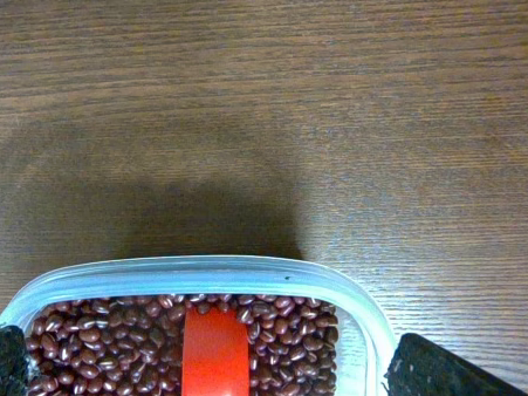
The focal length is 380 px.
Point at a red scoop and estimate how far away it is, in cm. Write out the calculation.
Pixel: (216, 343)
Edges: (183, 365), (247, 365)
Size in the image = 247 − 183 = 64 px
True size ≈ 2.8 cm
Depth = focal length × true size / size in the image = 380 × 2.8 / 64 = 16.6 cm
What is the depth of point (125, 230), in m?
0.21
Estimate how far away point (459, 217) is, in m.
0.20
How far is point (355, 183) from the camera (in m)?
0.20
